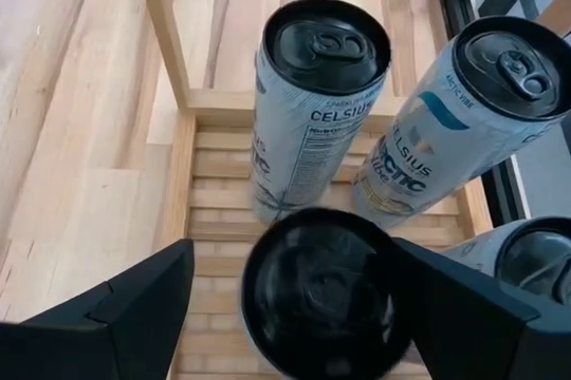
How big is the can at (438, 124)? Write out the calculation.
Actual size ~ 14.7 cm
Edge pixels: (353, 181), (564, 41)
Apparent size = sqrt((564 - 353)**2 + (181 - 41)**2) = 253 px
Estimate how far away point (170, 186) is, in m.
0.270
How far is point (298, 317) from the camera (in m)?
0.102
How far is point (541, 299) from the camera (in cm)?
6.6
